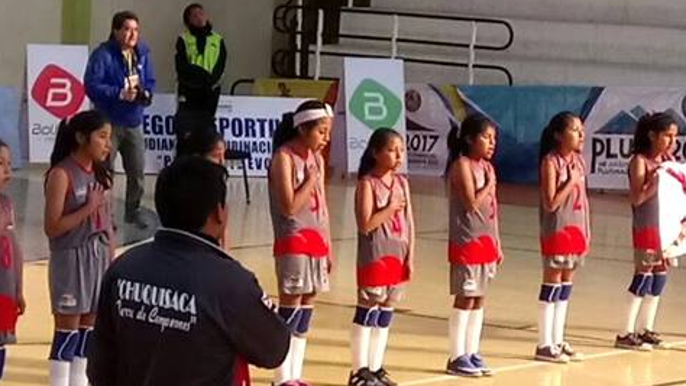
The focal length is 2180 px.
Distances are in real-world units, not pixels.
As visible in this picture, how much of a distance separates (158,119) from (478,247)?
1141 cm

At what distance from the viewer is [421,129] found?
25695 mm

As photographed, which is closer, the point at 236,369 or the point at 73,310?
the point at 236,369

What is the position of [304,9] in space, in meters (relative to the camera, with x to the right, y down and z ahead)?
(-0.53, -2.53, 30.12)

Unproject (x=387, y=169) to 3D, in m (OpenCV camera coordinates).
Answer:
(0.24, -0.13, 12.06)

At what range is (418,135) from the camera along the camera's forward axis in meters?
25.7

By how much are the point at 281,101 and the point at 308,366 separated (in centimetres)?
1127

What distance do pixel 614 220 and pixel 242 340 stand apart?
16104 mm

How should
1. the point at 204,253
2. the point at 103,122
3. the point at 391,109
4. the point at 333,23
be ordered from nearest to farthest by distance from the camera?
1. the point at 204,253
2. the point at 103,122
3. the point at 391,109
4. the point at 333,23

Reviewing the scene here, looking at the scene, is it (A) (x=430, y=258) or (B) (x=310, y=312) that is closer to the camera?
(B) (x=310, y=312)

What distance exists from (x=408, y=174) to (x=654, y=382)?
42.0 ft

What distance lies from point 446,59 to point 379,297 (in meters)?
16.2

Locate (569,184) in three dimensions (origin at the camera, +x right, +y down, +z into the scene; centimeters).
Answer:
(139, -5, 1339)

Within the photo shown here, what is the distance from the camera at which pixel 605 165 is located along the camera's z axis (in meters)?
24.2

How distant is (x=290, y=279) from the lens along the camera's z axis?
11.9m

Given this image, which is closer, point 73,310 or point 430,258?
point 73,310

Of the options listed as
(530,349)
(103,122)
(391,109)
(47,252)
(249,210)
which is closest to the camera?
(103,122)

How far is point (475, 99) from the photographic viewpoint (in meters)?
25.3

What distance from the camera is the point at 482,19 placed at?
27.8 metres

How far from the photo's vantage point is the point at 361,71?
2506cm

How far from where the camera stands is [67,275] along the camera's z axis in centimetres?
1067

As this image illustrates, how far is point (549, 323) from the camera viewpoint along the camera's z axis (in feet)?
44.2

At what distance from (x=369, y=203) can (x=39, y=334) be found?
8.80 feet
